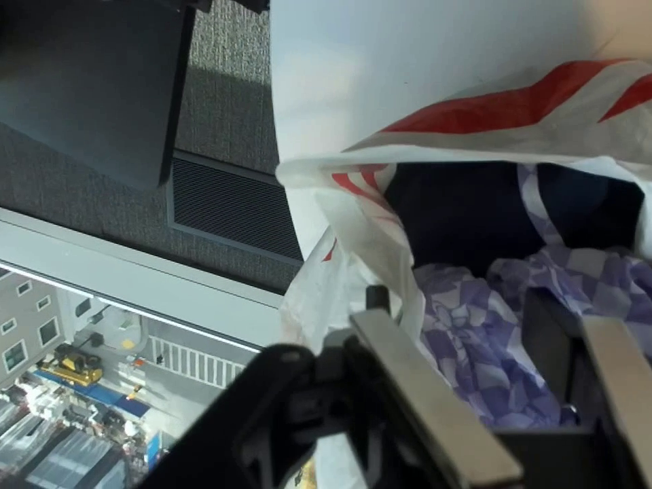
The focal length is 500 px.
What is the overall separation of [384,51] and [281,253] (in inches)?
43.42

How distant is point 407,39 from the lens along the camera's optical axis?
318mm

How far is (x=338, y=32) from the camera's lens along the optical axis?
331mm

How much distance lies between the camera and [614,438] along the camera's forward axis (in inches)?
3.42

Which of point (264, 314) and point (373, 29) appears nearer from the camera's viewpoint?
point (373, 29)

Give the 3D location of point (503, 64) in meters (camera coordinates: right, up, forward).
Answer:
(0.112, 0.113, 0.306)

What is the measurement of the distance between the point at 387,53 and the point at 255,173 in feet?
3.335

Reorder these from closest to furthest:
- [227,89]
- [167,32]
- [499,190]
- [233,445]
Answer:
[233,445] < [499,190] < [167,32] < [227,89]

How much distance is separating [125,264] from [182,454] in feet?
5.337

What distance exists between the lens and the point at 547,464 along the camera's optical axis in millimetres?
82

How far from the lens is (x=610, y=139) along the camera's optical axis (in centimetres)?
23.3

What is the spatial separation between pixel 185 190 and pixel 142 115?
40.54 inches

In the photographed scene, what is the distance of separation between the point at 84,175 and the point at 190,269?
1.320 ft

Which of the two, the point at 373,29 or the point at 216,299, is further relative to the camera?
the point at 216,299

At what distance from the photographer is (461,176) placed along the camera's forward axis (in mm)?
272

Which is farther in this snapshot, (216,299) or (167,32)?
(216,299)

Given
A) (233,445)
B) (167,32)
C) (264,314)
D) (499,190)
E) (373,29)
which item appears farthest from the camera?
(264,314)

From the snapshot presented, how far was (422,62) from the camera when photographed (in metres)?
0.321

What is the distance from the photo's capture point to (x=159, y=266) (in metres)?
1.562

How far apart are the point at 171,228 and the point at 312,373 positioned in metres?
1.459

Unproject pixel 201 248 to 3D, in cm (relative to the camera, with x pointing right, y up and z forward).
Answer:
(-36.2, -1.1, 149.6)

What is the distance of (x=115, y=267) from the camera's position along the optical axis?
1.622 m

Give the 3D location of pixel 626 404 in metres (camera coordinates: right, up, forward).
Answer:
(0.057, -0.030, 0.089)
